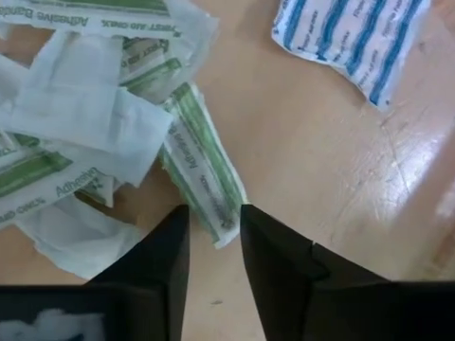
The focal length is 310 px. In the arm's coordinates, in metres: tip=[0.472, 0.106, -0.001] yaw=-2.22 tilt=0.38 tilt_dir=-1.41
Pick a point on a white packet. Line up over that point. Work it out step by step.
White packet: at (197, 164)
Where the gripper would land: (223, 219)
Gap right in the image ≈ -0.010 m
Gap up in the image ≈ 0.020 m
Image right, in the arm's axes = (cos(yaw), sin(yaw)) = (cos(-2.22), sin(-2.22)) = (-0.605, -0.797)
Image up, in the arm's axes = (-sin(yaw), cos(yaw)) = (0.797, -0.605)
Move = gap right × image right + gap up × image up = -0.010 × (-0.605, -0.797) + 0.020 × (0.797, -0.605) = (0.022, -0.004) m
Target = tip + move = (0.472, 0.106) + (0.022, -0.004) = (0.494, 0.102) m
Length of the move = √(0.022² + (-0.004)²) = 0.022 m
Lined up to begin with (within 0.02 m)? 0.022 ≥ 0.02, so no
